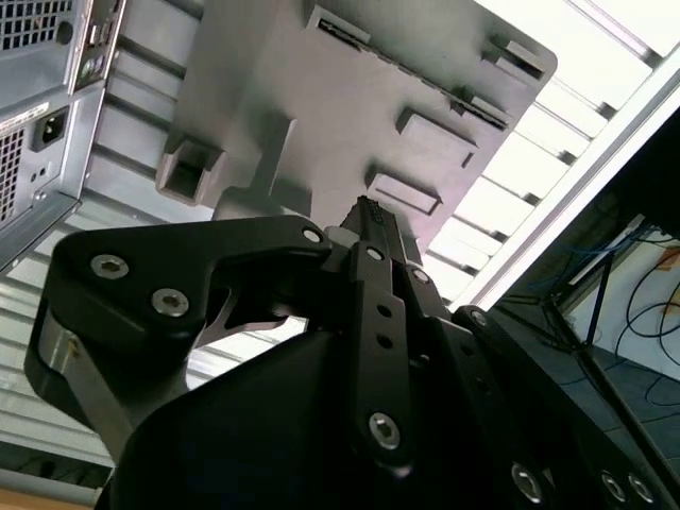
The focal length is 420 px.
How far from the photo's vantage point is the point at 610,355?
1.60 meters

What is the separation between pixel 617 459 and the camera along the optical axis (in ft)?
0.29

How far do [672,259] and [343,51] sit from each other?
143.5 centimetres

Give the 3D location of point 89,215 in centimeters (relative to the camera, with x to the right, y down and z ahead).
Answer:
(-19.8, -2.9, 33.3)

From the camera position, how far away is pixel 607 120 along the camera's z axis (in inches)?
11.94

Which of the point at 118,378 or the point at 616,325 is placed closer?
the point at 118,378

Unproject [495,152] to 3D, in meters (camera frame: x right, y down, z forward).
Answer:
(0.115, -0.073, 0.308)

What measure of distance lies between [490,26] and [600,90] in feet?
0.32

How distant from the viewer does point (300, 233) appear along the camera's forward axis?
0.12 meters

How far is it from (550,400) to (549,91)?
0.26m

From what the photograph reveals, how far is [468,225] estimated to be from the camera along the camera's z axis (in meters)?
0.35

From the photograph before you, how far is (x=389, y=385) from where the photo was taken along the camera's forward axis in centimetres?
7.5

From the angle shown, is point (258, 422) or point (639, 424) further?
point (639, 424)

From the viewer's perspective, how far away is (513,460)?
70 millimetres

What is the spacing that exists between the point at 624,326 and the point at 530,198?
1393mm

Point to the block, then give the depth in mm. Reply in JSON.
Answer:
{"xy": [319, 96], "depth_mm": 281}

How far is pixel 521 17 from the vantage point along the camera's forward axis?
0.26 meters

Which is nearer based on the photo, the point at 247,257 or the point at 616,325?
the point at 247,257
